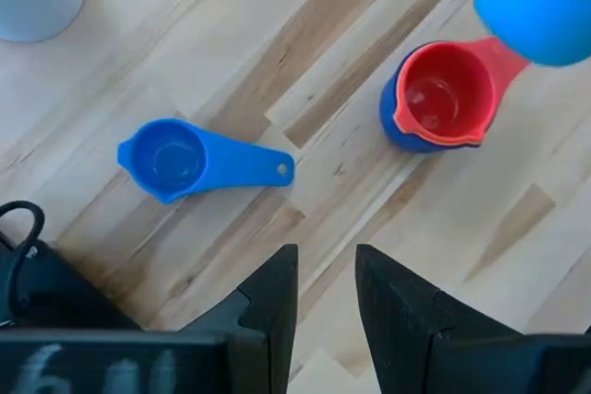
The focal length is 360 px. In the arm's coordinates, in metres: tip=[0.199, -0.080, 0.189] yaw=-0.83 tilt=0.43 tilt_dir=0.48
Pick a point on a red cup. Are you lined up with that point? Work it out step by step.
Red cup: at (440, 97)
Spot straight below the gripper: (285, 236)
Gap right in the picture ≈ 0.136 m
Gap up in the picture ≈ 0.121 m
Picture right, in the arm's axes = (cos(yaw), sin(yaw)) = (cos(-0.83), sin(-0.83)) = (0.675, -0.738)
Picture up, in the arm's axes = (-sin(yaw), cos(yaw)) = (0.738, 0.675)
Move = gap right × picture right + gap up × picture up = 0.136 × (0.675, -0.738) + 0.121 × (0.738, 0.675) = (0.181, -0.019) m
Goal = tip + move = (0.199, -0.080) + (0.181, -0.019) = (0.380, -0.099) m
Distance to move = √(0.181² + (-0.019)²) = 0.182 m
Lined up (within 0.02 m)? 0.182 ≥ 0.02, so no
